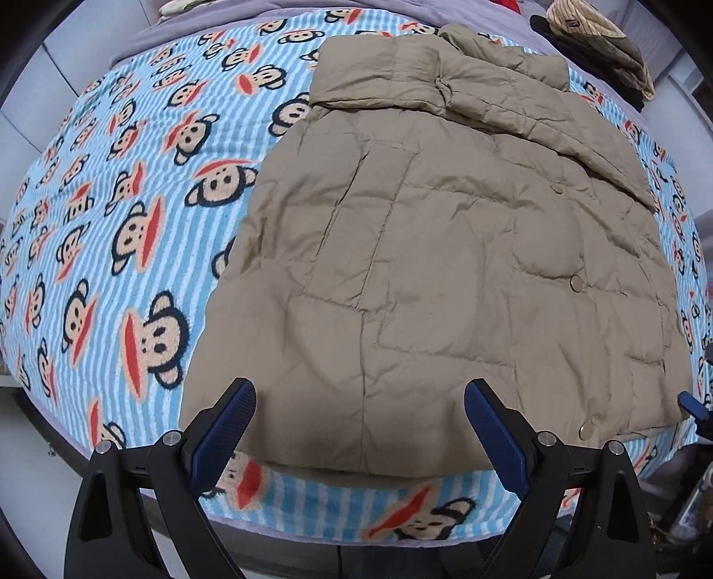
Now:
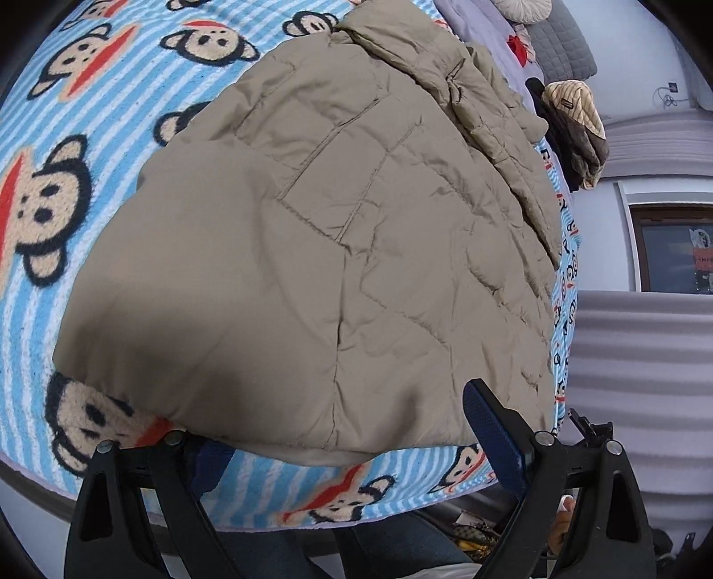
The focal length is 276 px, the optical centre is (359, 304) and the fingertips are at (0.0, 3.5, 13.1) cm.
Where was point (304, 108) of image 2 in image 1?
[301, 208]
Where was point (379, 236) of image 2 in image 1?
[393, 289]
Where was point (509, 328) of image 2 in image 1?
[600, 313]
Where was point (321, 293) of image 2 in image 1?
[343, 357]
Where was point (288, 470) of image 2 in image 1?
[357, 494]
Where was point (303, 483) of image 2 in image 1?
[374, 504]
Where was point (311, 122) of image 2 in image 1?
[312, 215]
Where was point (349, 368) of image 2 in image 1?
[375, 410]
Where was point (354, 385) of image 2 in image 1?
[382, 422]
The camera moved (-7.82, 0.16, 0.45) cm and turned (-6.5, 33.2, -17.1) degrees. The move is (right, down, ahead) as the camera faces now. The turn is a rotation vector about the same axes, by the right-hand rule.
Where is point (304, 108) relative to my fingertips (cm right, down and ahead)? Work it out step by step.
Match in image 1: (301, 208)
Lens distortion: large, but it has little effect on this depth
Corrected for the turn = (301, 208) rotated by (6.5, -33.2, 17.1) degrees = (132, 81)
Parallax in x = 132 - 304 = -172 px
Pixels from centre = 132 - 359 = -227 px
Depth = (focal length × move right - pixels from centre × move ahead) / parallax = (276 × (-7.82) - (-227) × 0.45) / (-172) = (-2158.32 - (-102.15)) / (-172) = -2056.17 / (-172) = 12.0 cm
Right of the camera ≈ -3.0 cm
Down from the camera ≈ -10.6 cm
Offset = (right, down, depth) - fingertips = (-3.0, -10.6, 12.0) - (0.0, 3.5, 13.1) = (-3.0, -14.1, -1.1) cm
Would closing now pinch that exact spot? no
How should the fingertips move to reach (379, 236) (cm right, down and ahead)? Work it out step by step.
Match in image 1: (393, 289)
Lens distortion: small
Corrected for the turn = (393, 289) rotated by (6.5, -33.2, 17.1) degrees = (234, 239)
Parallax in x = 234 - 379 = -145 px
Pixels from centre = 234 - 359 = -125 px
Depth = (focal length × move right - pixels from centre × move ahead) / parallax = (276 × (-7.82) - (-125) × 0.45) / (-145) = (-2158.32 - (-56.25)) / (-145) = -2102.07 / (-145) = 14.5 cm
Right of the camera = (x - centre x) × depth / focal length = (379 - 359) × 14.5 / 276 = 1.1 cm
Down from the camera = (y - centre y) × depth / focal length = (236 - 304) × 14.5 / 276 = -3.6 cm
Offset = (right, down, depth) - fingertips = (1.1, -3.6, 14.5) - (0.0, 3.5, 13.1) = (1.1, -7.1, 1.4) cm
Would closing now pinch that exact spot? no
